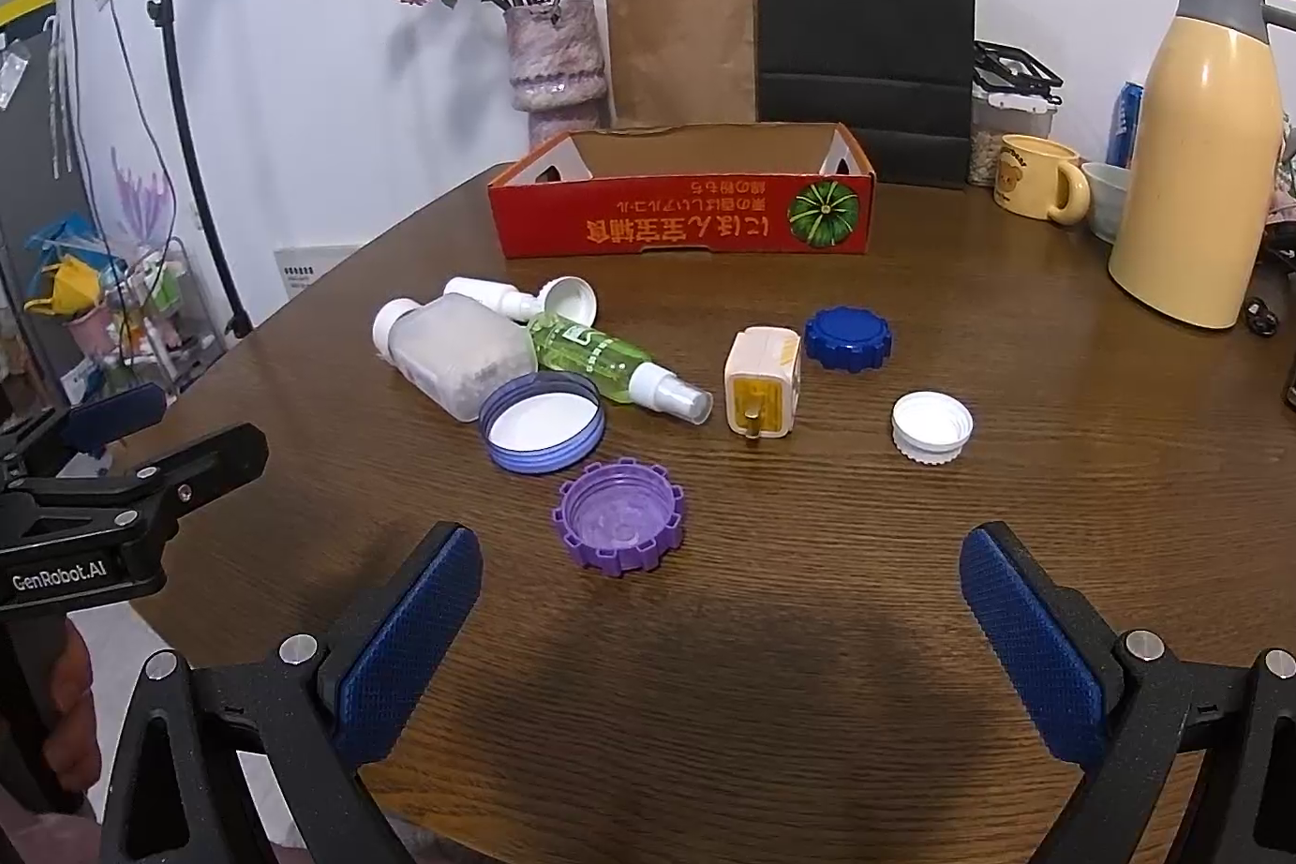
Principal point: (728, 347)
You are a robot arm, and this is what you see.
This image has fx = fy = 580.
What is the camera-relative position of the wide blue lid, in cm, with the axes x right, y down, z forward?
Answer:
(-9.6, 3.6, 29.5)
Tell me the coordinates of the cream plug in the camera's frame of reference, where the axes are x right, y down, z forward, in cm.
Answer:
(1.8, 1.1, 26.7)
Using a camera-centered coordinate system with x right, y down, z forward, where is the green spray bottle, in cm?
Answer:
(-5.8, 0.3, 29.7)
